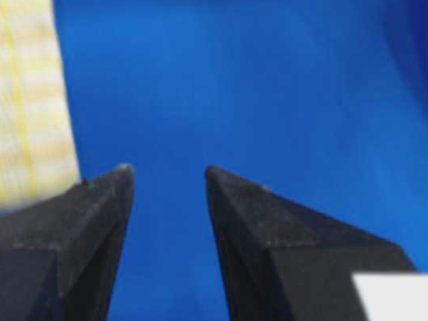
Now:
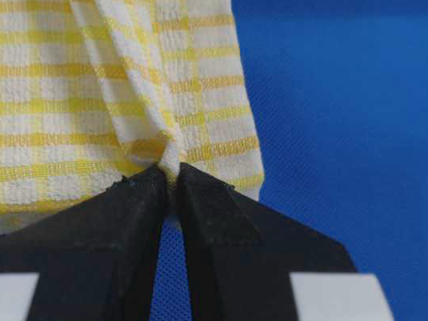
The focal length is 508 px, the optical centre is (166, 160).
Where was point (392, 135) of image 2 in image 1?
[180, 120]
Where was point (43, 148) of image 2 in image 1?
out of view
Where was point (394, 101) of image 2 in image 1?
[184, 87]
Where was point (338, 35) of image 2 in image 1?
[133, 29]
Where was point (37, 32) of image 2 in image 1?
out of view
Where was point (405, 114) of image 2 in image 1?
[193, 99]
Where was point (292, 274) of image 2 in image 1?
on the gripper
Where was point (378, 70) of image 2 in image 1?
[170, 59]
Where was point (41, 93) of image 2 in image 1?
out of view
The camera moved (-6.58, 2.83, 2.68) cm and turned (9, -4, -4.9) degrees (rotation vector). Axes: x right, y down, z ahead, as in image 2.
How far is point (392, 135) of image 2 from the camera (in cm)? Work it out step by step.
Same point in image 1: (180, 120)
Lens distortion: small
Corrected for the turn = (180, 120) rotated by (-9, 4, 4.9) degrees = (216, 203)
Disparity in x = 216 - 392 = -176 px
Pixels from centre = 216 - 166 = 50 px
Depth = (focal length * move right - pixels from centre * move ahead) / disparity = (508 * (-6.58) - 50 * 2.68) / (-176) = (-3342.64 - 134) / (-176) = -3476.64 / (-176) = 19.8 cm
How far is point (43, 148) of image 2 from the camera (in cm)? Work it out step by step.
Same point in image 1: out of view, so can't triangulate
Depth: about 17.0 cm
